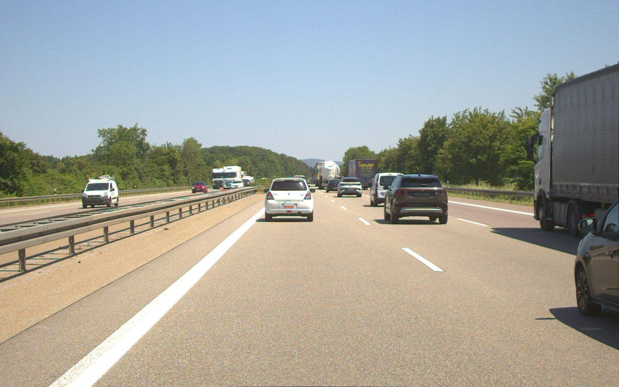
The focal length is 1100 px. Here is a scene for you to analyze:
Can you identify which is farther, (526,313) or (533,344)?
(526,313)

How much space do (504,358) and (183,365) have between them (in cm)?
271

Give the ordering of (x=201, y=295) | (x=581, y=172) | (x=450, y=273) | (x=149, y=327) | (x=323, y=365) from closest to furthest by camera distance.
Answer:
(x=323, y=365) → (x=149, y=327) → (x=201, y=295) → (x=450, y=273) → (x=581, y=172)

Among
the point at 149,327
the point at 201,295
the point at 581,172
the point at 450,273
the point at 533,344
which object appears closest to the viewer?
the point at 533,344

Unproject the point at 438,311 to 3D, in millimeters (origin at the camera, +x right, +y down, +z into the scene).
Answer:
(1503, 1384, 12622)

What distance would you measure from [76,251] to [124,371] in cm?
1419

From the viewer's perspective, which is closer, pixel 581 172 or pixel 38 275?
pixel 38 275

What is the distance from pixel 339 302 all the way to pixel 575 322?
3009 millimetres

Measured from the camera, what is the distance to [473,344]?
10.2 m

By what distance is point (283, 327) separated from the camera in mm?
11343

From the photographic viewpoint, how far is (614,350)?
9.85m

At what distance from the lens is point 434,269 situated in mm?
18228

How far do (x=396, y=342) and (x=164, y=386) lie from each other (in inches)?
111

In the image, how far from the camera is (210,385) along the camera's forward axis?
8.17 metres

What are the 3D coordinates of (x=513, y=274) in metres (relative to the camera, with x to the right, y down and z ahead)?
(3.26, 1.34, 17.50)

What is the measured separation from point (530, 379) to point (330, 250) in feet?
47.4

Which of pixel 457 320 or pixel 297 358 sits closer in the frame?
pixel 297 358

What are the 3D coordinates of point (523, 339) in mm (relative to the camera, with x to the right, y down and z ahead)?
(2055, 1417, 10496)

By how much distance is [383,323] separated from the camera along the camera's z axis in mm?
11672

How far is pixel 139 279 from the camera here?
54.2 feet

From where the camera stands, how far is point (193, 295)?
14188 millimetres

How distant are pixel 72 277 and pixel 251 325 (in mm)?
6164

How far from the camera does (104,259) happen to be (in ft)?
66.8
